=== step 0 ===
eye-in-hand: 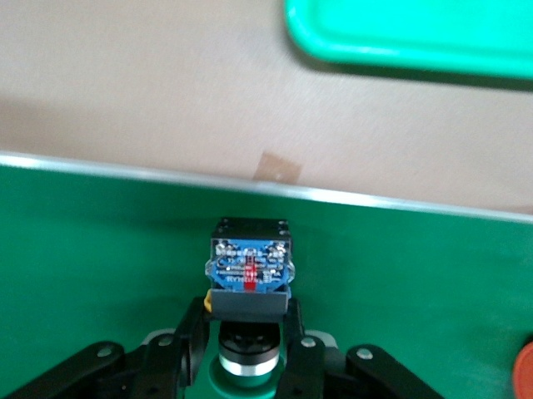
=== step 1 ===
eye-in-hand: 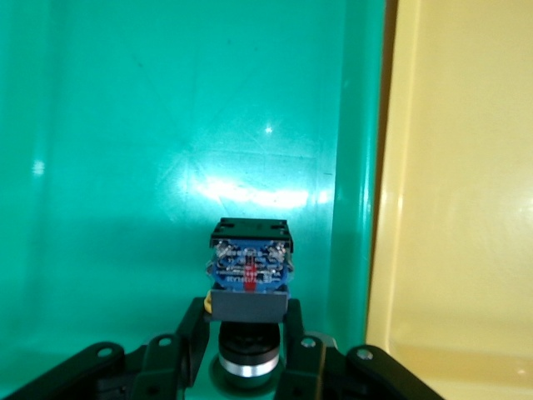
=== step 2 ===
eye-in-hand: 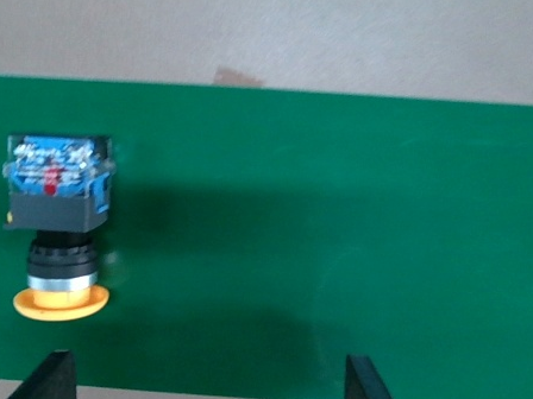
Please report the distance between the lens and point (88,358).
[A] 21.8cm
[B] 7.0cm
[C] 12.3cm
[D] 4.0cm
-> A
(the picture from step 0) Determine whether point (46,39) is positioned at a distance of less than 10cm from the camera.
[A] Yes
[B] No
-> B
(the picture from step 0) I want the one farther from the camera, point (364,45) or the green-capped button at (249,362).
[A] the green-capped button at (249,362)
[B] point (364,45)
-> B
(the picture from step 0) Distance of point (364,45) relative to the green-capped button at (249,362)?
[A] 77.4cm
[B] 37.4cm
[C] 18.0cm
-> C
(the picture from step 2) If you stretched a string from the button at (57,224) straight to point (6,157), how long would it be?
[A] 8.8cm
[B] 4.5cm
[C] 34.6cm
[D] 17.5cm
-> B
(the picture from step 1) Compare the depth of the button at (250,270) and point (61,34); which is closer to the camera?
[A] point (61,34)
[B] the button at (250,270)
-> B
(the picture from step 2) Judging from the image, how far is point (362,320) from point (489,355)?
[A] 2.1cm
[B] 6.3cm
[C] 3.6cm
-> B
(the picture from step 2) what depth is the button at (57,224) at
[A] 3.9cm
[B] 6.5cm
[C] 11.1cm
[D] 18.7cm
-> D
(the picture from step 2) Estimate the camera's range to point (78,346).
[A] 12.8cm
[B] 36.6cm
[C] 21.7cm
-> C
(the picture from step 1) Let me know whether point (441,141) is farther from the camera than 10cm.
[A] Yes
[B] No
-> A
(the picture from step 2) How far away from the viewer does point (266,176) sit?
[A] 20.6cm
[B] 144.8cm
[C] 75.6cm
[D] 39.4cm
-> A
